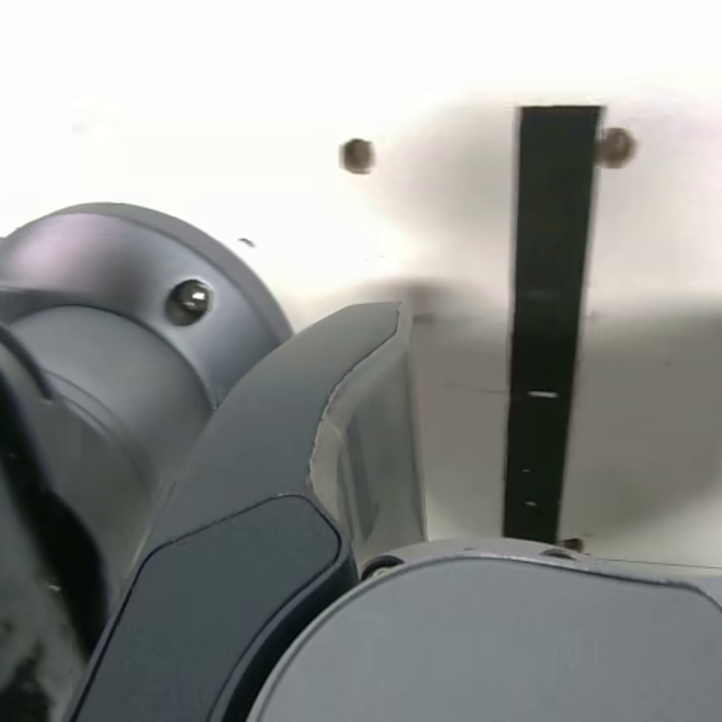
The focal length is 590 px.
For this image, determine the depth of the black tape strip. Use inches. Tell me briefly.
From where the picture was taken, the black tape strip is about 5.7 inches away.

